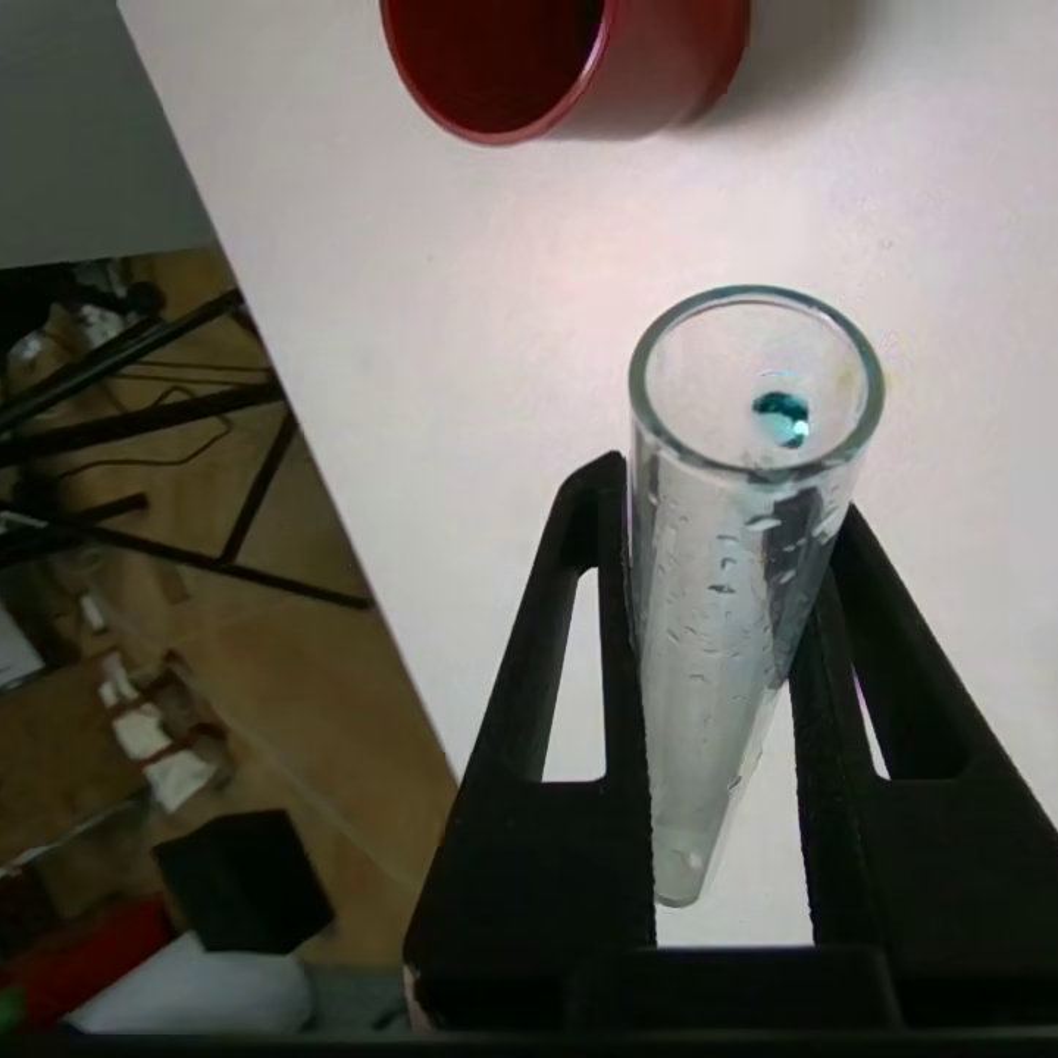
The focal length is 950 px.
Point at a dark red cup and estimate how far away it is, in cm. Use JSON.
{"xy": [519, 68], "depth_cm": 30.7}
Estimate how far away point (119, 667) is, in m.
2.225
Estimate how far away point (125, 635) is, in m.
2.328
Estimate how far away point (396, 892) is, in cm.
199.0
